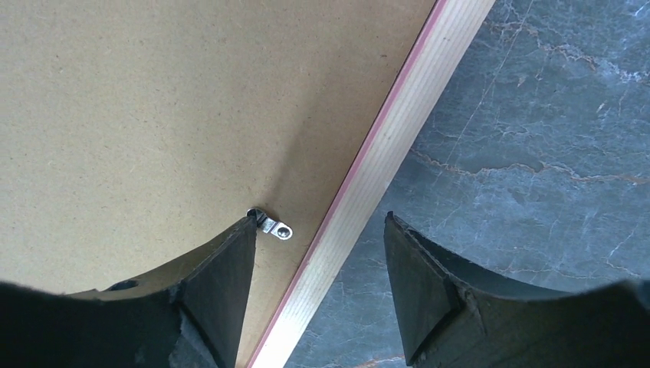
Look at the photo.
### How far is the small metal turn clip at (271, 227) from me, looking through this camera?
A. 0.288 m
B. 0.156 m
B

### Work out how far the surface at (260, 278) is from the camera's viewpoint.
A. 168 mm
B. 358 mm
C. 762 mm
A

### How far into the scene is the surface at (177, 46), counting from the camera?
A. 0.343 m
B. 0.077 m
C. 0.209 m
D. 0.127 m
D

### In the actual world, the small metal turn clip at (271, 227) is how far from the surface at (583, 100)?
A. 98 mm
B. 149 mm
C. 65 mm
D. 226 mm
B

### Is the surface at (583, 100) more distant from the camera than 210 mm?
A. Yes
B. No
B

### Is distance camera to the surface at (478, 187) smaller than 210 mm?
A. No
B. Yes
B

